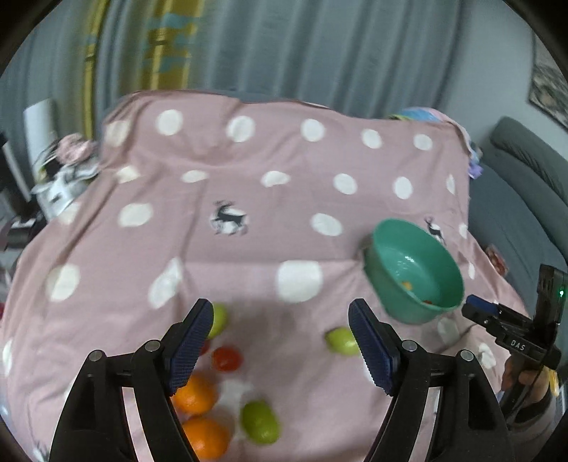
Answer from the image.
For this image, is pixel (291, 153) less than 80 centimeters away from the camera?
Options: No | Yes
Yes

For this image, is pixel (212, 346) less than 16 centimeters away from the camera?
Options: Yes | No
No

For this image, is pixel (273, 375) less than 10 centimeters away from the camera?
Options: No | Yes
No

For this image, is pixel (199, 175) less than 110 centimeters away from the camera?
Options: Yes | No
Yes

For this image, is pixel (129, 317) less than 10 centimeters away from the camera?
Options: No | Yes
No

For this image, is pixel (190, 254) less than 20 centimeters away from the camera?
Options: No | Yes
No

